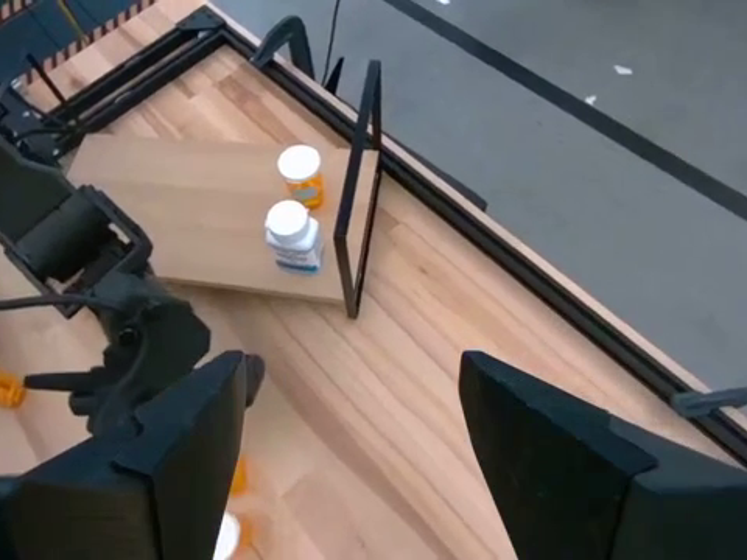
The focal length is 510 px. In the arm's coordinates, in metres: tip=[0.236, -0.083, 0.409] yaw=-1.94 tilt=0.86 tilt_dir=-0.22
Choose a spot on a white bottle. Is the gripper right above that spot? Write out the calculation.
White bottle: at (291, 227)
Spot straight below the gripper: (399, 507)
Gap right in the picture ≈ -0.079 m
Gap up in the picture ≈ 0.234 m
Picture right, in the arm's axes = (cos(yaw), sin(yaw)) = (cos(-1.94), sin(-1.94)) = (-0.361, -0.933)
Picture up, in the arm's axes = (-sin(yaw), cos(yaw)) = (0.933, -0.361)
Move = gap right × picture right + gap up × picture up = -0.079 × (-0.361, -0.933) + 0.234 × (0.933, -0.361) = (0.247, -0.011) m
New position = tip + move = (0.236, -0.083) + (0.247, -0.011) = (0.483, -0.094) m
Length of the move = √(0.247² + (-0.011)²) = 0.247 m
Lined up (within 0.02 m)? 0.247 ≥ 0.02, so no
